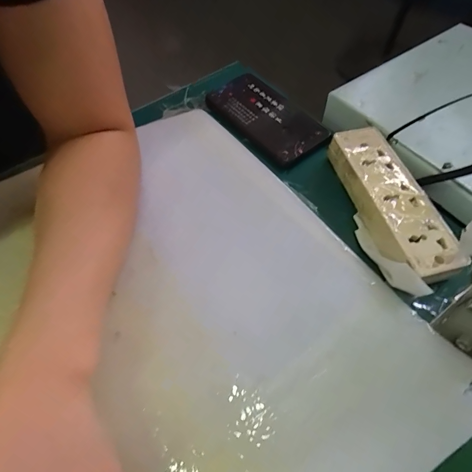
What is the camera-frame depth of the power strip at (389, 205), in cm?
31.3
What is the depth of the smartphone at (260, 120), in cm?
39.5
